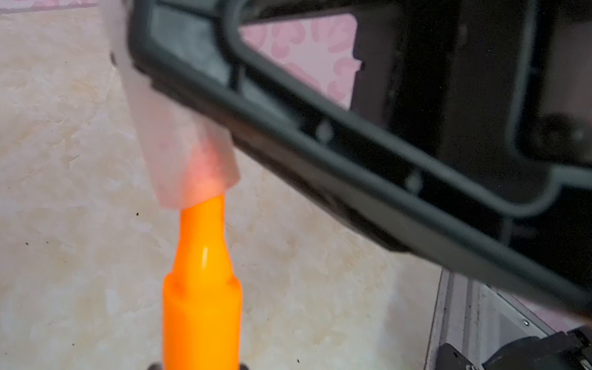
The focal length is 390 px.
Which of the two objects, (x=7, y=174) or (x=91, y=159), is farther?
(x=91, y=159)

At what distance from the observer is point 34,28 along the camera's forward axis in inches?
19.12

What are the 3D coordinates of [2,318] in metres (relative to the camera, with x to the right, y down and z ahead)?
(-0.224, 0.098, 0.254)

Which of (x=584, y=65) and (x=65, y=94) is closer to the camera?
(x=584, y=65)

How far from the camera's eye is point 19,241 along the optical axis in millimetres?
296

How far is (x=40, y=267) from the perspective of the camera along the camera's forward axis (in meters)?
0.294

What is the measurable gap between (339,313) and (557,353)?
0.186 m

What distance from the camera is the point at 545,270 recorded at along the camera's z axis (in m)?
0.073

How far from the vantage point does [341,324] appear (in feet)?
1.532

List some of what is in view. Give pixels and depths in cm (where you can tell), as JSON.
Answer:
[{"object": "orange pen", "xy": [200, 318], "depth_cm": 6.6}, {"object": "cap", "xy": [171, 133]}]

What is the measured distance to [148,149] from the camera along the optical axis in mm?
62

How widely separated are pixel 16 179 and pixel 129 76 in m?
0.370

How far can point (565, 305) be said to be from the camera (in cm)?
7.5

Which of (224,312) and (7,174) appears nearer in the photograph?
(224,312)

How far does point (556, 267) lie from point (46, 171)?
0.411 metres

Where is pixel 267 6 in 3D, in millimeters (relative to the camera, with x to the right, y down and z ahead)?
(-5, -27, 63)

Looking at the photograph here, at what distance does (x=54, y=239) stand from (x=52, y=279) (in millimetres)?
39

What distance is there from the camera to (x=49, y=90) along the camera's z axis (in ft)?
1.404
